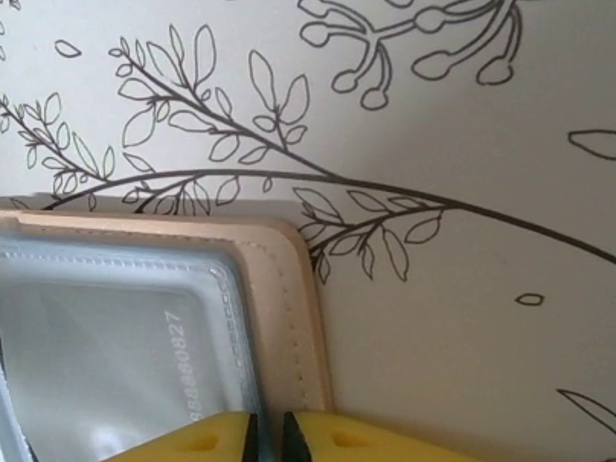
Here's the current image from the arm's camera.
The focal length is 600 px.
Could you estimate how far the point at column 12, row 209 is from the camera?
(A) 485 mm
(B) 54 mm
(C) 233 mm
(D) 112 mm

D

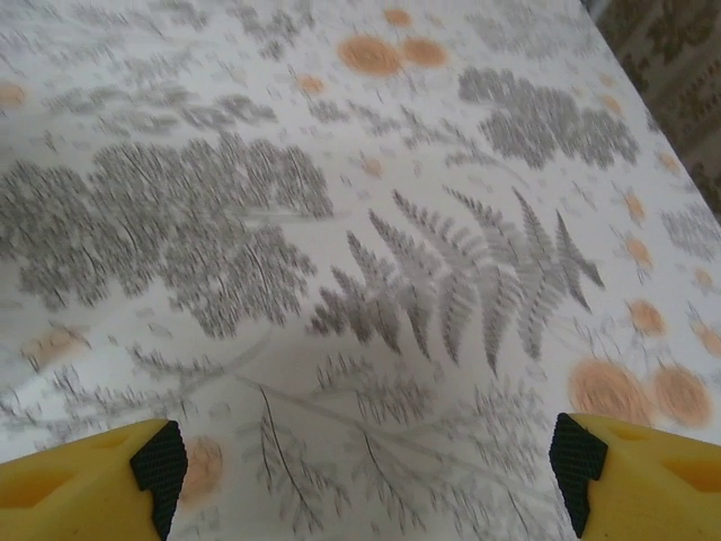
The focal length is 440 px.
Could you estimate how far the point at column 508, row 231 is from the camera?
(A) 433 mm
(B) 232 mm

B

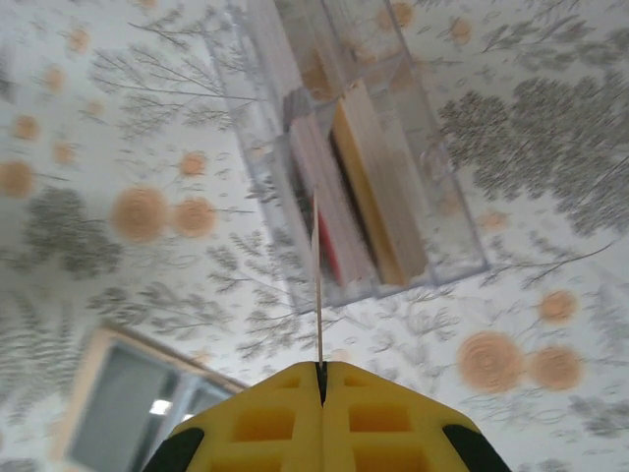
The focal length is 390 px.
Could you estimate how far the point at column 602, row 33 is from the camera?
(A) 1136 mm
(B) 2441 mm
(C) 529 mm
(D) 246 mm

D

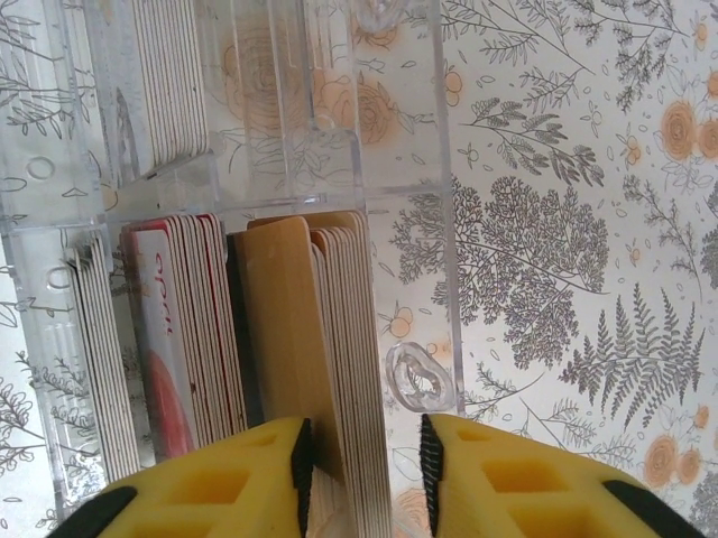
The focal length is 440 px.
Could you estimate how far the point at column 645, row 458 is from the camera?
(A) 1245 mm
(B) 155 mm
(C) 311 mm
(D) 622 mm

C

